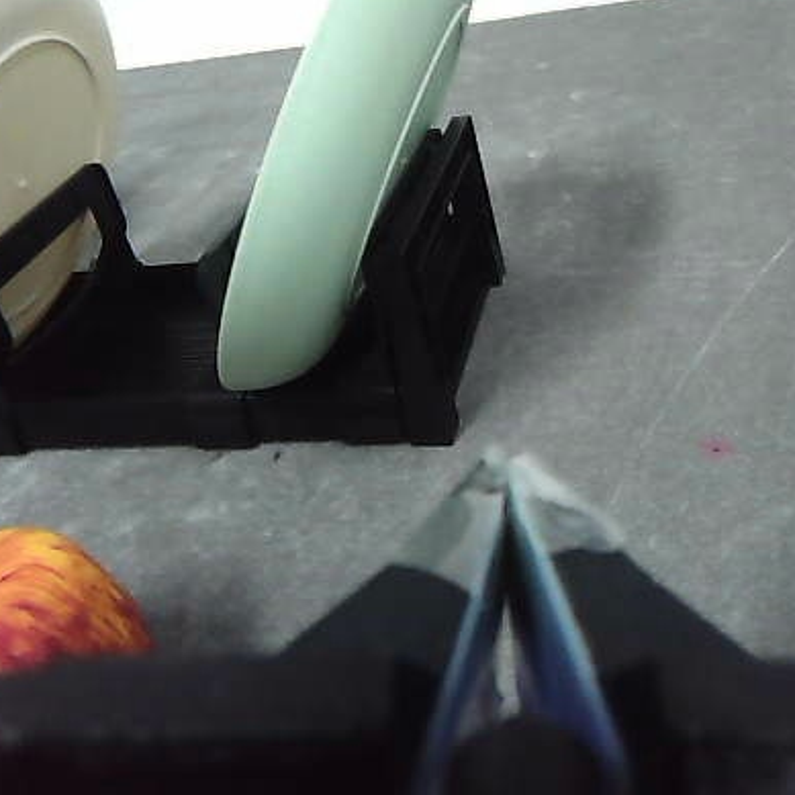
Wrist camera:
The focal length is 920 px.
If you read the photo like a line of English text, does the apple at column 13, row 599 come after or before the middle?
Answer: Before
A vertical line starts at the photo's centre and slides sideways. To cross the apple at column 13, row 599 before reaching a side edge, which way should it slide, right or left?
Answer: Left
